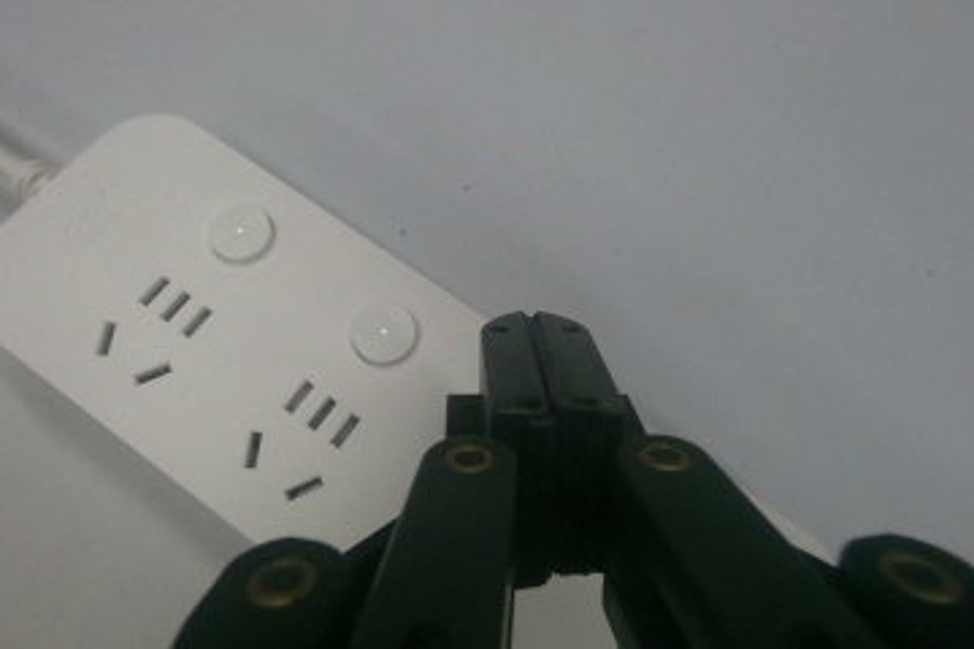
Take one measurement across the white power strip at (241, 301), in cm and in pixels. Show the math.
True size ≈ 6.5 cm
Edges: (139, 451), (309, 203)
Size in the image = √((309 − 139)² + (451 − 203)²) = 301 px
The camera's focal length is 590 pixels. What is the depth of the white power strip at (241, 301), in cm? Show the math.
Distance from the camera = focal length × true size ÷ size in the image = 590 × 6.5 ÷ 301 = 12.7 cm
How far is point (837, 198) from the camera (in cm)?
18.5
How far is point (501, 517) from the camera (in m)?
0.062
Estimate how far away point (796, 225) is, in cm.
18.0
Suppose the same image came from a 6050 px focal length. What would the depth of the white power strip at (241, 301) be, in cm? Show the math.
Distance from the camera = focal length × true size ÷ size in the image = 6050 × 6.5 ÷ 301 = 130.6 cm
